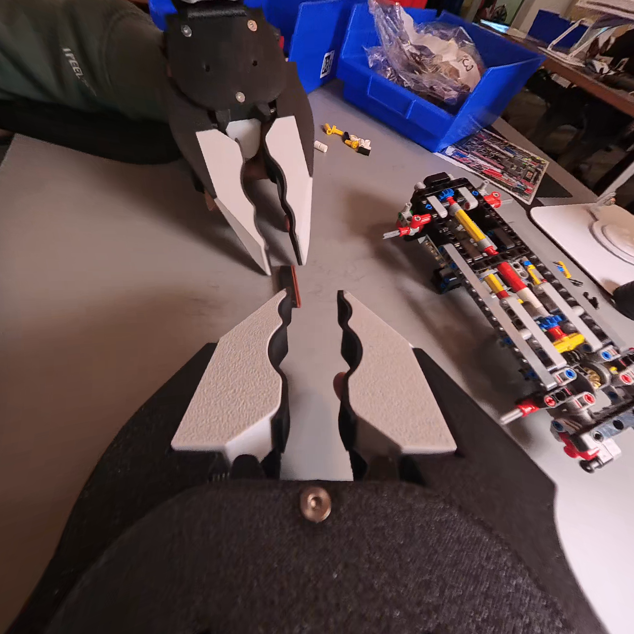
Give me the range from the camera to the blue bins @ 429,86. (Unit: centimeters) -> It's 37.2 cm away.
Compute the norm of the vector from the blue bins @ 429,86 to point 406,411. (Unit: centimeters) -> It's about 48.0 cm.
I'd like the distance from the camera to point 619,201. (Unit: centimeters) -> About 174.2 cm from the camera.
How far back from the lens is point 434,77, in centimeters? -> About 37.3 cm.
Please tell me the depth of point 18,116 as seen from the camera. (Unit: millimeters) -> Depth: 236 mm.
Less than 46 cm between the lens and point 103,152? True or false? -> True
